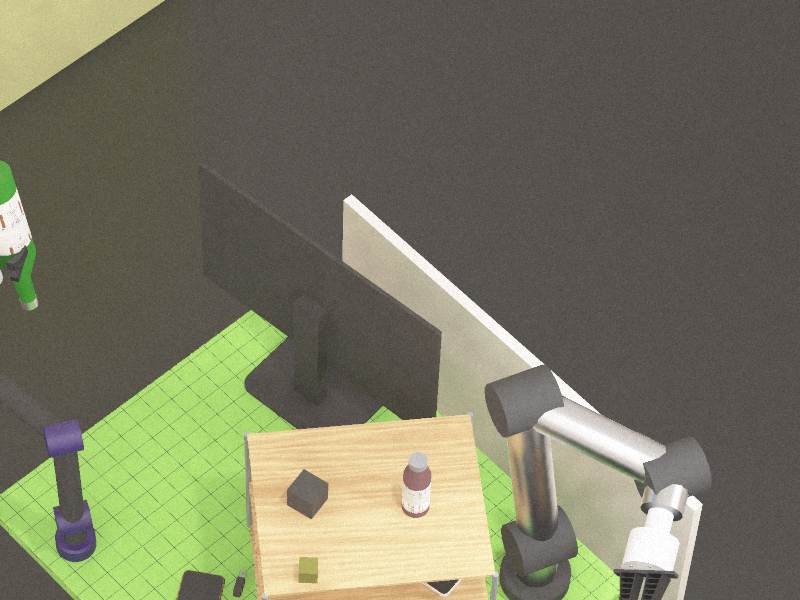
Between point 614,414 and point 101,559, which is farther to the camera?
point 614,414

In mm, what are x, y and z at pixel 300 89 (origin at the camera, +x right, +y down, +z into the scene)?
(-223, -471, 7054)

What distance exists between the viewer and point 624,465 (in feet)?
16.60

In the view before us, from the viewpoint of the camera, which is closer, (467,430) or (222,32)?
(467,430)

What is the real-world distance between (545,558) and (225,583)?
0.55 m

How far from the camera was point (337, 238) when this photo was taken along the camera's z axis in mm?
6822

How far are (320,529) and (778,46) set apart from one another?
2.50 metres

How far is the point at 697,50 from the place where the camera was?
714.7 centimetres

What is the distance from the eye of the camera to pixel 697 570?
637.3 cm

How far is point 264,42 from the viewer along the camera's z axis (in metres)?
7.13

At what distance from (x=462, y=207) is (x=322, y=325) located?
5.184ft

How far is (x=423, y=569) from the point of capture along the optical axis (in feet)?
16.49

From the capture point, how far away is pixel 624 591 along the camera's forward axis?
502.1cm

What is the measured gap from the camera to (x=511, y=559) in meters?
5.26

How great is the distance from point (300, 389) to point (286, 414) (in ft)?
0.17

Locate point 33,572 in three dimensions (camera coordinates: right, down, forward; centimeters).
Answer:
(-73.6, 54.7, 633.1)

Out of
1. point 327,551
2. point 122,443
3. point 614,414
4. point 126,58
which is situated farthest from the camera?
point 126,58

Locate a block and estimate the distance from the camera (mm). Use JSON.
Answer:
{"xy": [308, 570], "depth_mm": 4984}
